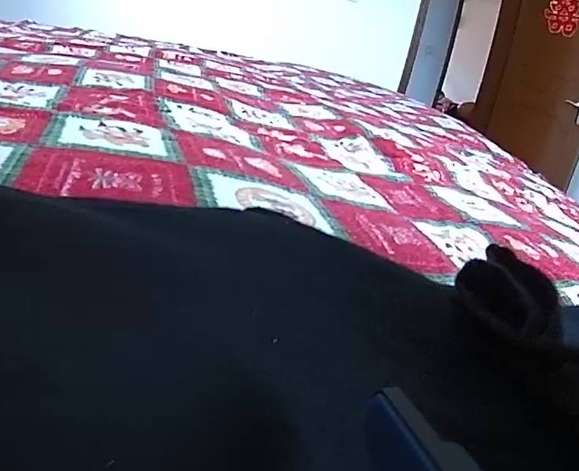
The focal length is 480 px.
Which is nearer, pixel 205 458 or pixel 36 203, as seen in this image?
pixel 205 458

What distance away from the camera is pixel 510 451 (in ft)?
0.505

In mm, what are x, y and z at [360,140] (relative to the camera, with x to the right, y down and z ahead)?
(96, -122, 613)

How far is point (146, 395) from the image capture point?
117mm

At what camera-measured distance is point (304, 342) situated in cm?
16.0

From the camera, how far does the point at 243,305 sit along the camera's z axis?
162mm

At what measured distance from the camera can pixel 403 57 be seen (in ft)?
8.725

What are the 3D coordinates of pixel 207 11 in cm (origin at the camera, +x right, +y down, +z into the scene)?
(-35.4, -111.7, 216.6)

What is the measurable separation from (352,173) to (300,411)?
35.2 centimetres

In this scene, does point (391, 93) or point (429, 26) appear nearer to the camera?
point (391, 93)

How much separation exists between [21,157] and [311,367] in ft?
0.667

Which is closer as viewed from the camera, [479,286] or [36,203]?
[36,203]

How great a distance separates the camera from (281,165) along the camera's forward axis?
401 millimetres

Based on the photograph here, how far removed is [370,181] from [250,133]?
0.438 feet

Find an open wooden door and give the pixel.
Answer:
[559, 52]

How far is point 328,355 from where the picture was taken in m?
0.160

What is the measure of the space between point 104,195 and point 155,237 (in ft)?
0.238

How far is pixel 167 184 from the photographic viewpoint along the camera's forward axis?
26.4 centimetres
